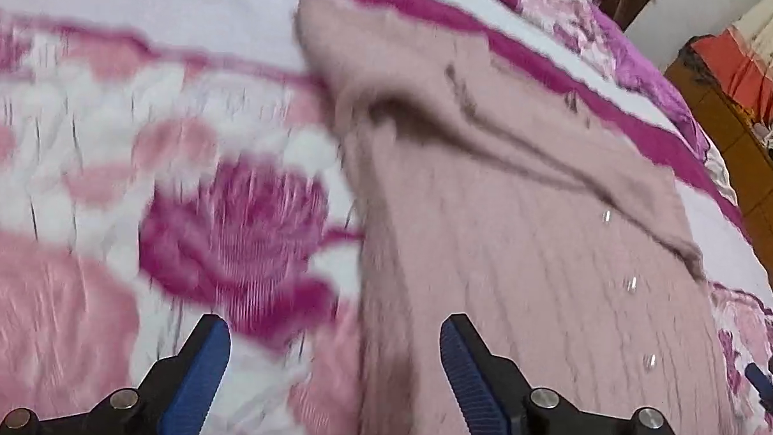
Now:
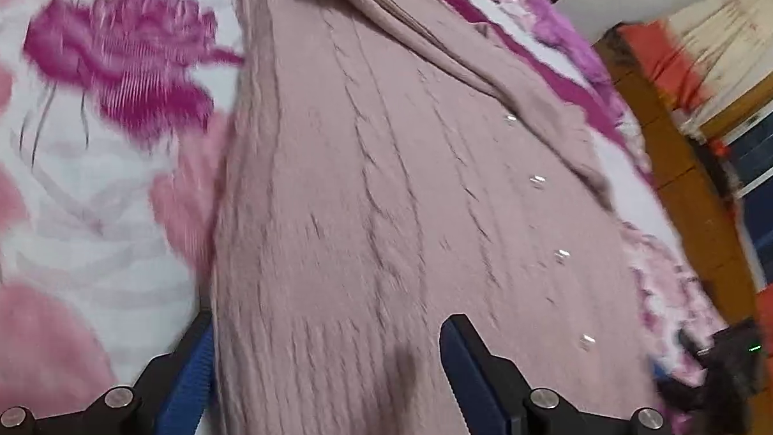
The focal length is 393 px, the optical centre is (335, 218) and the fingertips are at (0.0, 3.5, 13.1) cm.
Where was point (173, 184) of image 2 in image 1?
[308, 388]
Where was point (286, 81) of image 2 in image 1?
[402, 250]
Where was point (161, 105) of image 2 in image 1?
[289, 311]
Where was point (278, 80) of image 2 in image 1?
[396, 252]
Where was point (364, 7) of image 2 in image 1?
[462, 139]
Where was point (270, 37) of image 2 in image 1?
[383, 206]
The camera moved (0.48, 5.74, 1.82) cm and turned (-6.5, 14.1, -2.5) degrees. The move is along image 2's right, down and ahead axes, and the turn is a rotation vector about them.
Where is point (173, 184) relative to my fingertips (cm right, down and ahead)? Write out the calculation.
Same point in image 1: (308, 388)
Lens distortion: too large to triangulate
Depth by eye ~ 11.2 cm
Right of the camera ~ -4.9 cm
Down from the camera ~ -1.0 cm
Offset = (right, down, depth) - fingertips = (-4.9, -1.0, 11.2) - (0.0, 3.5, 13.1) = (-4.9, -4.5, -1.9) cm
If I closed now, would that point be between the fingertips? no
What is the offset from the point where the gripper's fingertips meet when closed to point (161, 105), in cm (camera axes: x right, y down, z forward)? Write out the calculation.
Same point in image 1: (289, 311)
Lens distortion: too large to triangulate
Depth by eye ~ 12.1 cm
Right of the camera ~ -5.9 cm
Down from the camera ~ -3.9 cm
Offset = (right, down, depth) - fingertips = (-5.9, -3.9, 12.1) - (0.0, 3.5, 13.1) = (-5.9, -7.4, -1.0) cm
If I closed now, would that point be between the fingertips? no
